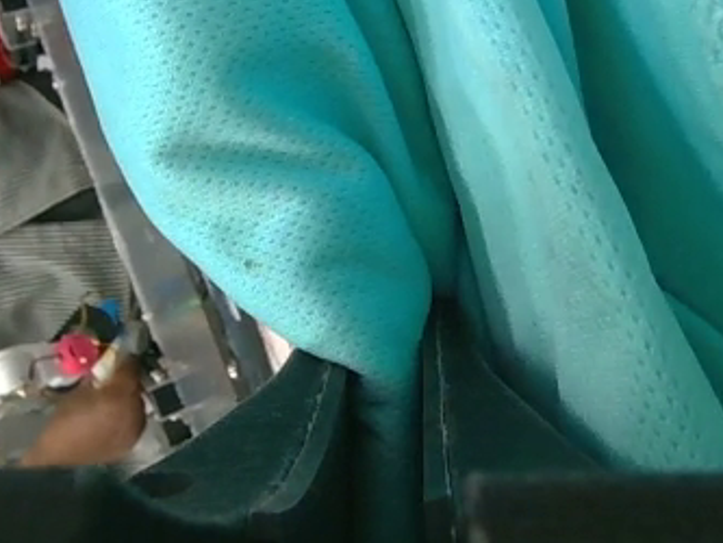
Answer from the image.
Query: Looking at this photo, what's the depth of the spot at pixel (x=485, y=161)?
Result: about 9.9 centimeters
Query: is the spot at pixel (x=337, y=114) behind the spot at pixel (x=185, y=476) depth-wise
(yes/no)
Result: yes
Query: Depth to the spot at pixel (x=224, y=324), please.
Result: about 44.1 centimeters
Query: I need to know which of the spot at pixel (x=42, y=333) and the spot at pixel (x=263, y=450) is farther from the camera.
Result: the spot at pixel (x=42, y=333)
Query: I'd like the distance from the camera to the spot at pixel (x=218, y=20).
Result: about 10.1 centimeters
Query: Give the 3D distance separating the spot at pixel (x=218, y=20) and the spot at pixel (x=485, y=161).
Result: about 3.6 centimeters
